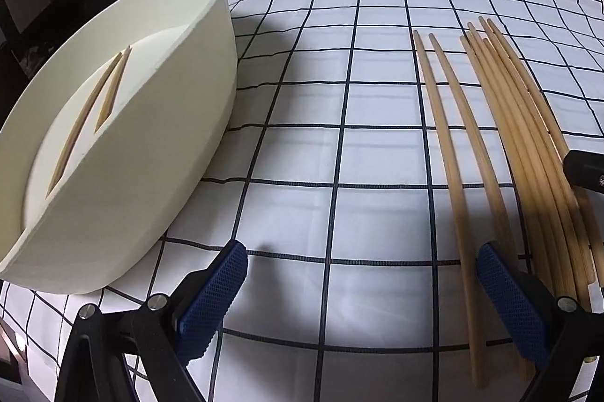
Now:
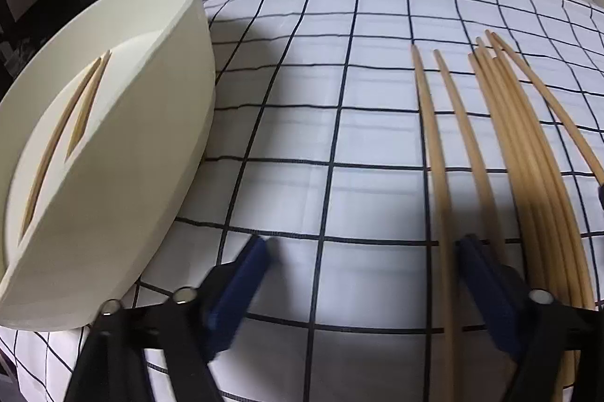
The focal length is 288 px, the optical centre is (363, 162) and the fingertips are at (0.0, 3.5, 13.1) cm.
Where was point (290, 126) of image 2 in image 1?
[305, 98]
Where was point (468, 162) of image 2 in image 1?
[462, 121]
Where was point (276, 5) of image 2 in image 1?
[285, 2]
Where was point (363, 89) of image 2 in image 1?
[367, 67]
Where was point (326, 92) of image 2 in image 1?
[335, 71]
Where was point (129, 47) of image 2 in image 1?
[151, 41]
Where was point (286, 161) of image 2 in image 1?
[302, 125]
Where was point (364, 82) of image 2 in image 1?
[368, 61]
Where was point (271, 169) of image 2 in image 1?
[289, 131]
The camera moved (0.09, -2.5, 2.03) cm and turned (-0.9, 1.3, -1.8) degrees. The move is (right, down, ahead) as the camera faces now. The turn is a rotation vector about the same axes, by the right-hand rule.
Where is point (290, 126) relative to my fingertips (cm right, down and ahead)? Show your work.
In image 1: (305, 98)
Lens distortion: small
Corrected for the turn = (305, 98) rotated by (0.9, -1.3, 1.8) degrees = (300, 91)
Disparity in y = 91 - 126 = -35 px
Pixels from centre = 91 - 162 = -71 px
Depth = (focal length · move down - pixels from centre · move ahead) / disparity = (288 · (-2.5) - (-71) · 2.03) / (-35) = (-720 - (-144.13)) / (-35) = -575.87 / (-35) = 16.5 cm
Right of the camera = (x - centre x) · depth / focal length = (290 - 363) · 16.5 / 288 = -4.2 cm
Down from the camera = (y - centre y) · depth / focal length = (126 - 162) · 16.5 / 288 = -2.1 cm
From the fingertips = (right, down, depth) - fingertips = (-4.2, -2.1, 16.5) - (0.0, 3.5, 13.1) = (-4.2, -5.6, 3.4) cm
Between the fingers? no
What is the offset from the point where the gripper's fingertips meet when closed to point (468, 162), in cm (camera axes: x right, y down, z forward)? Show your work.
In image 1: (462, 121)
Lens distortion: small
Corrected for the turn = (462, 121) rotated by (0.9, -1.3, 1.8) degrees = (456, 120)
Disparity in y = 120 - 162 = -42 px
Pixels from centre = 120 - 162 = -42 px
Depth = (focal length · move down - pixels from centre · move ahead) / disparity = (288 · (-2.5) - (-42) · 2.03) / (-42) = (-720 - (-85.26)) / (-42) = -634.74 / (-42) = 15.1 cm
Right of the camera ≈ 5.8 cm
Down from the camera ≈ 0.0 cm
From the fingertips = (right, down, depth) - fingertips = (5.8, 0.0, 15.1) - (0.0, 3.5, 13.1) = (5.8, -3.5, 2.0) cm
Between the fingers? no
